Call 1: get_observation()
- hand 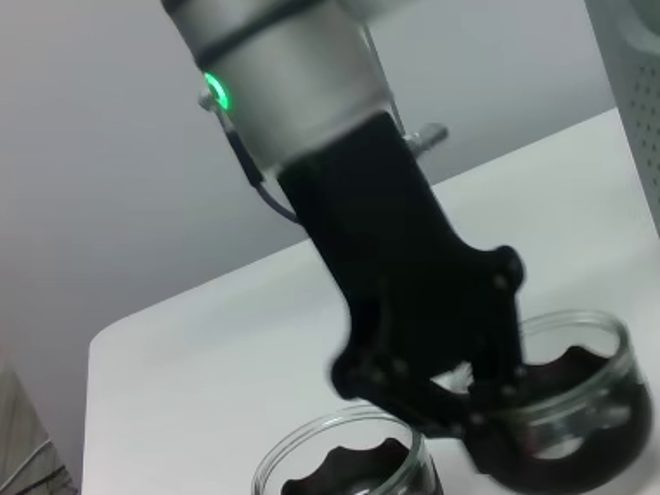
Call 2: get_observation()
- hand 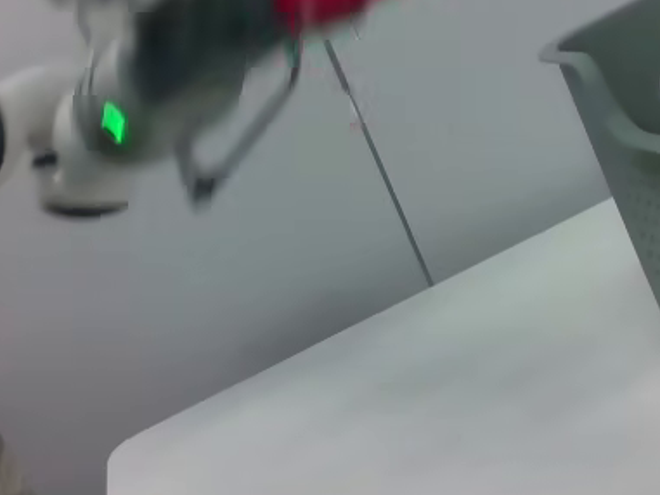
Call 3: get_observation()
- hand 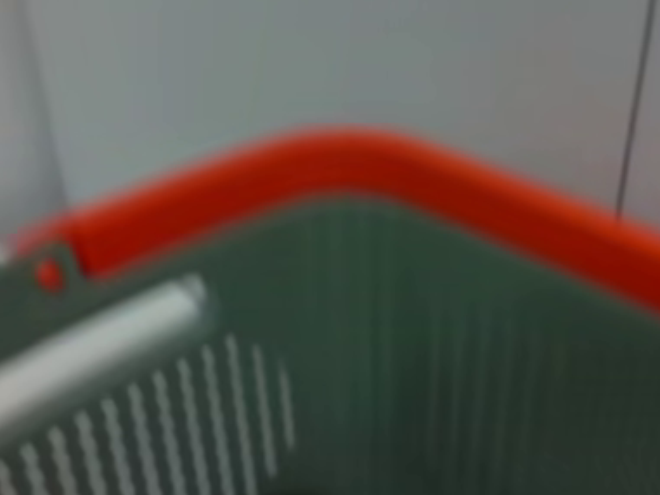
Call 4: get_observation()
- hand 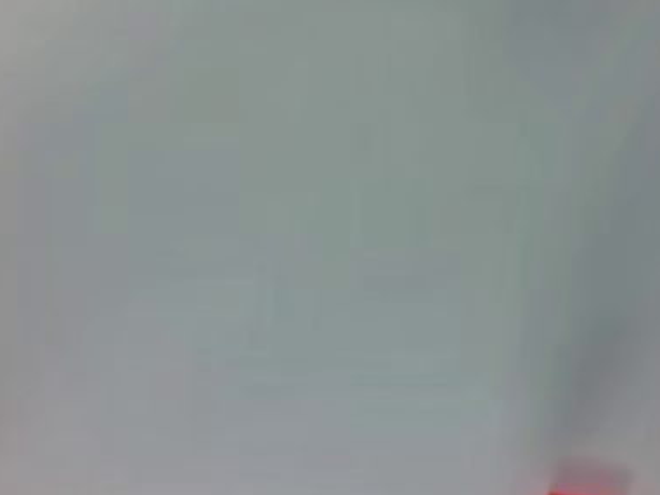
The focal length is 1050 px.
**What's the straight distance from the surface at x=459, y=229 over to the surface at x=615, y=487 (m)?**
Around 0.064 m.

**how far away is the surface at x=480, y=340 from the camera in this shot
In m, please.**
It's about 0.232 m away.

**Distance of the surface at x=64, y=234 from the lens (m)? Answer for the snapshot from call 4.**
About 0.250 m.

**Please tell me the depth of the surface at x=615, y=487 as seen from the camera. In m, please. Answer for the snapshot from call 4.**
The camera is 0.226 m from the surface at x=615, y=487.

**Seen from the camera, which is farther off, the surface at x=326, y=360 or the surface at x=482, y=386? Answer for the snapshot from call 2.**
The surface at x=326, y=360, it's more distant.

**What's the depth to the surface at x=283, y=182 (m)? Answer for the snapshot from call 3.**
It's roughly 0.377 m from the lens.

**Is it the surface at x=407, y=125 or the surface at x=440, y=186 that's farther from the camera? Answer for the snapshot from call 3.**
That's the surface at x=407, y=125.

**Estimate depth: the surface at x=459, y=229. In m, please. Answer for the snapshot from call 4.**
Somewhere near 0.233 m.

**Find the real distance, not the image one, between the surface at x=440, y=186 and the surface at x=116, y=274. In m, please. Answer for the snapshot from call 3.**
They're about 0.115 m apart.

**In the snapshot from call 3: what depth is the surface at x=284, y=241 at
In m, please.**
0.385 m from the camera.

